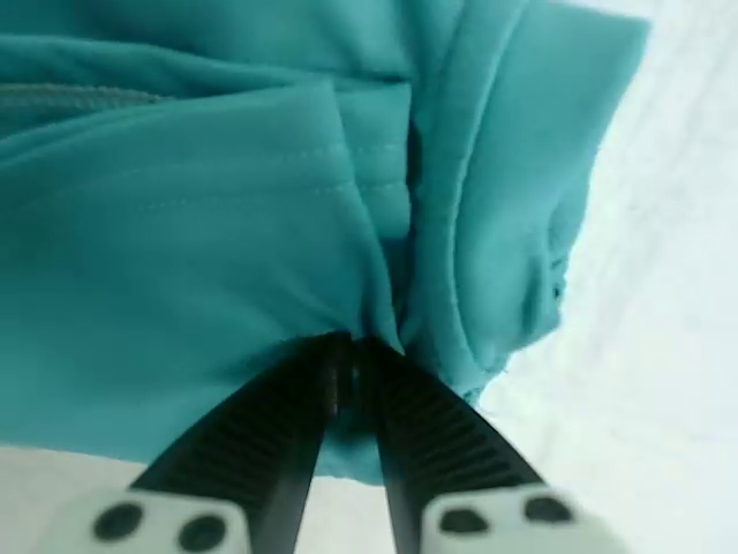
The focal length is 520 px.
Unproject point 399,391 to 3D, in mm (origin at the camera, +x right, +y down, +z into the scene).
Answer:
(4, 24, 109)

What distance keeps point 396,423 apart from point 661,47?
87mm

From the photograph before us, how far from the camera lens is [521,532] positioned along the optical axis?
0.235ft

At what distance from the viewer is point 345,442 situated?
0.428 feet

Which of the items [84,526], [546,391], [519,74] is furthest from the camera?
[546,391]

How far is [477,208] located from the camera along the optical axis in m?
0.108

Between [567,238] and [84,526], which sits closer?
[84,526]

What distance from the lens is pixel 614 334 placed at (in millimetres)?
121

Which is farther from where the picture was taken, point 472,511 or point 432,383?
point 432,383

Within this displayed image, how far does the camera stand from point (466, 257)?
4.39 inches

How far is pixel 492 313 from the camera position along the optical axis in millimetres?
117

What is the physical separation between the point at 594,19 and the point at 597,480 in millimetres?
111

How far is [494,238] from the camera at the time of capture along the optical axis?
0.360 feet

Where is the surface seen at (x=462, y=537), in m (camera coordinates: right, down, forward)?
(0.011, 0.035, 0.071)

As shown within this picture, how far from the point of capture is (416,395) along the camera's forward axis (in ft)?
0.354

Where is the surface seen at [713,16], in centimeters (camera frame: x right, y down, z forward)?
(6.1, -4.8, 9.5)

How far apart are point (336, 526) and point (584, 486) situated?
68 millimetres

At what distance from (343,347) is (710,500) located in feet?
0.358

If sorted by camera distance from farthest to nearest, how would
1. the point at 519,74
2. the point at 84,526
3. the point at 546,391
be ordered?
the point at 546,391 > the point at 519,74 > the point at 84,526

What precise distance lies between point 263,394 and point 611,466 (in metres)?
0.093

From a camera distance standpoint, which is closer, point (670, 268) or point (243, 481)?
point (243, 481)

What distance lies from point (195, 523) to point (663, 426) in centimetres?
11.3

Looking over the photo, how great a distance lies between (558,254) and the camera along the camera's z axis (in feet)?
0.373
